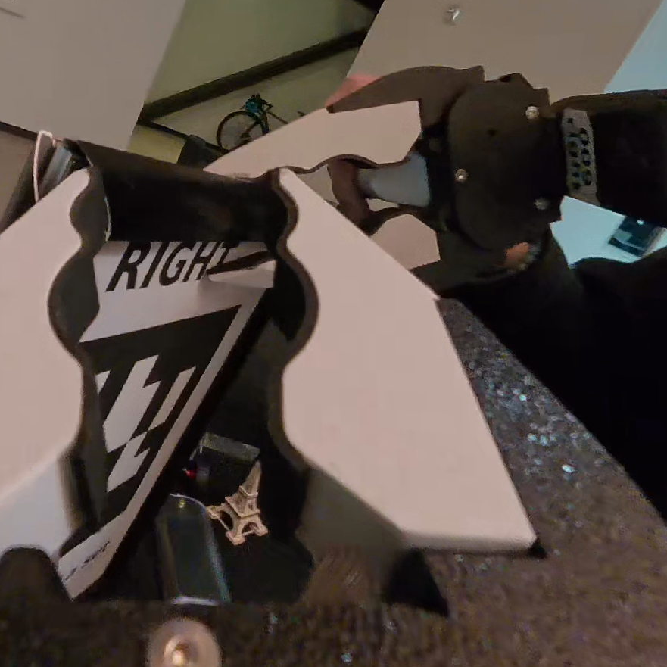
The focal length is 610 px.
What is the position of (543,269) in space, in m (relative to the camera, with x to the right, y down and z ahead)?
(0.119, -0.044, 0.404)

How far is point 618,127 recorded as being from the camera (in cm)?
24.0

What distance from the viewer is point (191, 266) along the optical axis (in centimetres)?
23.9

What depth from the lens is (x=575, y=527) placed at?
0.076 m

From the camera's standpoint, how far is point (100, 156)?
142 mm

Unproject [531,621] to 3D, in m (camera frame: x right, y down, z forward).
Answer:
(0.016, 0.025, 0.067)

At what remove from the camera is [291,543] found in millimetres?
1102

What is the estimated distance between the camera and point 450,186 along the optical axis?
28.1 cm

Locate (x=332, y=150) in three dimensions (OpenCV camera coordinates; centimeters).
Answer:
(-0.2, -7.9, 25.7)

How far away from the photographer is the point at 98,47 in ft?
14.029

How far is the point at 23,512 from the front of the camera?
64 millimetres

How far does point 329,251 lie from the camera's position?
0.108m
